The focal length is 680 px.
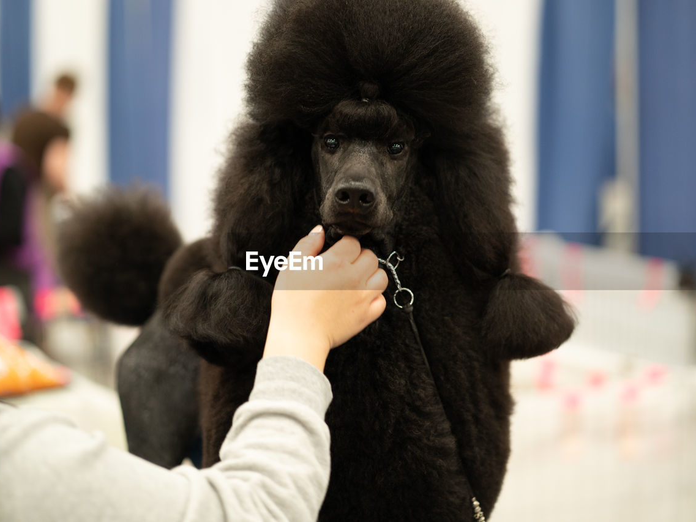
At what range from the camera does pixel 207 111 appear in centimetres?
318

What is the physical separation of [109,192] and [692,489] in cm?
158

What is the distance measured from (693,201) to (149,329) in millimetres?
2521

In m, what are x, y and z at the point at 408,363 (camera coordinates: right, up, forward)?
(0.06, -0.10, 0.69)

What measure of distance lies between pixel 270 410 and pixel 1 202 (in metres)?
1.94

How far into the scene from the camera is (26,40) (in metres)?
5.54

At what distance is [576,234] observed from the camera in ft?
8.10

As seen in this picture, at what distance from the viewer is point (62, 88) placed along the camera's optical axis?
388 centimetres

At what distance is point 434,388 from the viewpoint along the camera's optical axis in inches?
27.3

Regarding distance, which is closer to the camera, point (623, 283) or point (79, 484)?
point (79, 484)

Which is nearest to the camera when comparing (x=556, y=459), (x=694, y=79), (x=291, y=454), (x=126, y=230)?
(x=291, y=454)

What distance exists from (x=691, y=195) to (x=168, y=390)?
254 centimetres

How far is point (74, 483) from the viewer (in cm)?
45

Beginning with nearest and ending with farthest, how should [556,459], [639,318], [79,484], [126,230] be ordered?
1. [79,484]
2. [126,230]
3. [556,459]
4. [639,318]

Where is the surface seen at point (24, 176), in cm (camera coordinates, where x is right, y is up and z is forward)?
(-109, 29, 231)

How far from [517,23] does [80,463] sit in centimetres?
310

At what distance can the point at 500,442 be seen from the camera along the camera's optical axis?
0.73m

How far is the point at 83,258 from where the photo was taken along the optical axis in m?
1.01

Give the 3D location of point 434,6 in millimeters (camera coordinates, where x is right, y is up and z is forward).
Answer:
(85, 249, 669)

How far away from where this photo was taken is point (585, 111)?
2.98 metres

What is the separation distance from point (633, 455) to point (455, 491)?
1.41 meters

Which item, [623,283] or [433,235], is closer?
[433,235]
